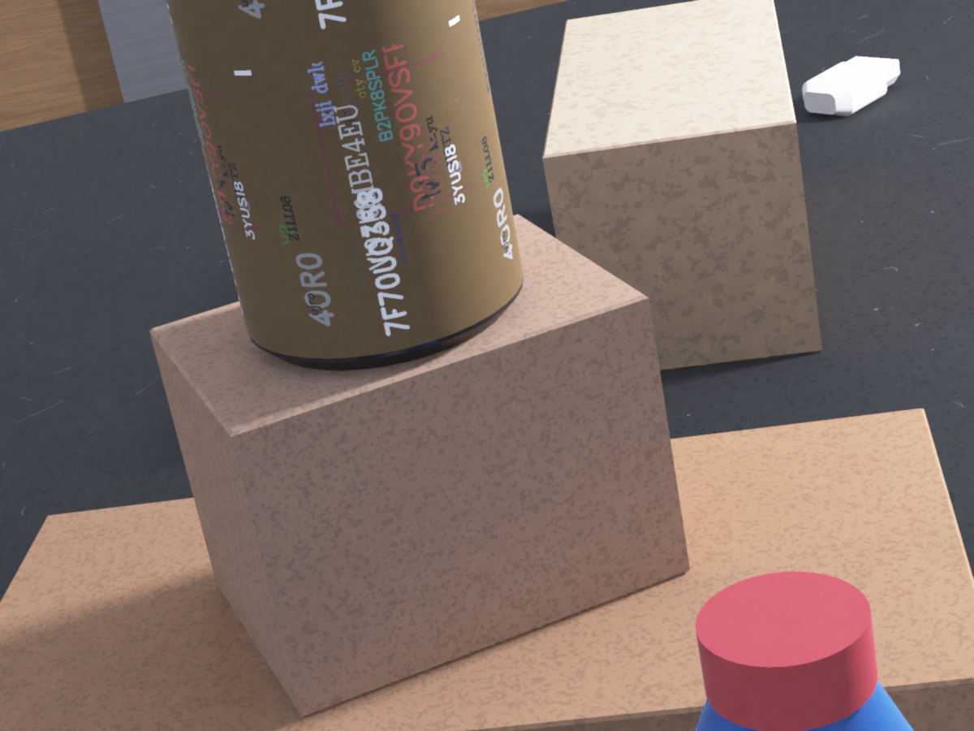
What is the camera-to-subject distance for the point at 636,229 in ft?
2.212

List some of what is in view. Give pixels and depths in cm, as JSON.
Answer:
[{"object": "box", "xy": [430, 480], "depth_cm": 44.8}]

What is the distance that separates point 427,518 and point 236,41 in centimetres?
11.5

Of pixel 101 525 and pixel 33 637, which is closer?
pixel 33 637

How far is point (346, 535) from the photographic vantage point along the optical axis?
0.444 m

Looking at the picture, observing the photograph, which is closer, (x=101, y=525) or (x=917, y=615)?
(x=917, y=615)

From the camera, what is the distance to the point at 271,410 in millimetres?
432

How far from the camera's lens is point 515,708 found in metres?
0.444

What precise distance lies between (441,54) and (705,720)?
0.508ft

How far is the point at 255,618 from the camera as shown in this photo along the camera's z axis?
47.4cm

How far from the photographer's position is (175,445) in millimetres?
711

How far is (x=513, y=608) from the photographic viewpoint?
467mm

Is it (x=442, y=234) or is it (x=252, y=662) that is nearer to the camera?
(x=442, y=234)

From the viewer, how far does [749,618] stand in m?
0.343

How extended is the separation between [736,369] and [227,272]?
27.0 cm

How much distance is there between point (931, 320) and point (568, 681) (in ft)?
0.967

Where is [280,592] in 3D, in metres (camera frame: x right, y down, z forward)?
(-0.046, 0.050, 0.442)

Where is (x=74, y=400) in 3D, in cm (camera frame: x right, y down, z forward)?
(-15.9, 1.3, 76.5)
